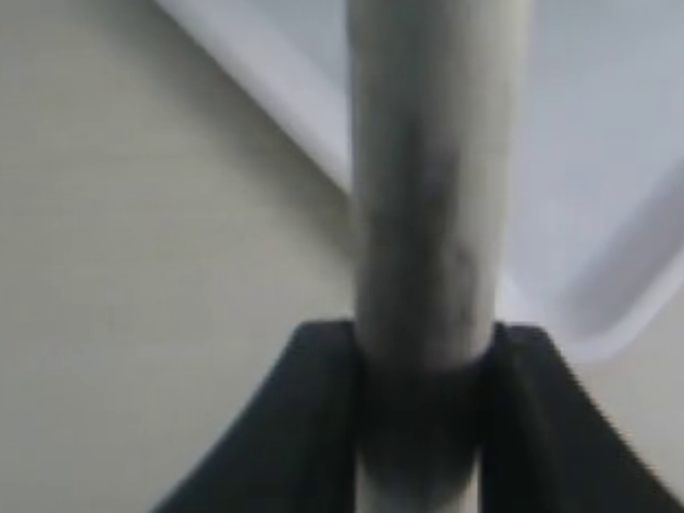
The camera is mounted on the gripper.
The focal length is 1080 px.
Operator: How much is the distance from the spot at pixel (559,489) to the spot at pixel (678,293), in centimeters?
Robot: Looks like 23.4 centimeters.
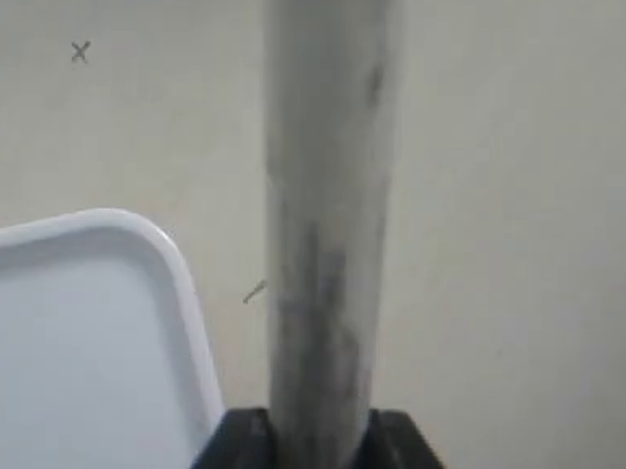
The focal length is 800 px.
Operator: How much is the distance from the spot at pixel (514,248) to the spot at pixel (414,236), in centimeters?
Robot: Looks like 3.4 centimeters.
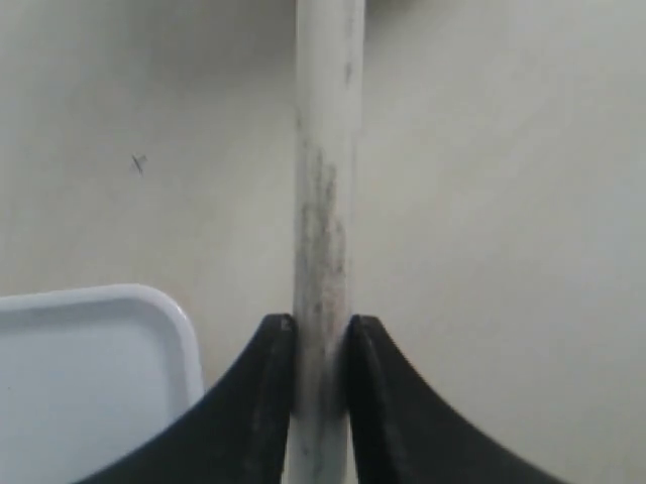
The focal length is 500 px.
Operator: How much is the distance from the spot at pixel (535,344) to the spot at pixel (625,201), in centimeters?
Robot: Looks like 6.9 centimeters.
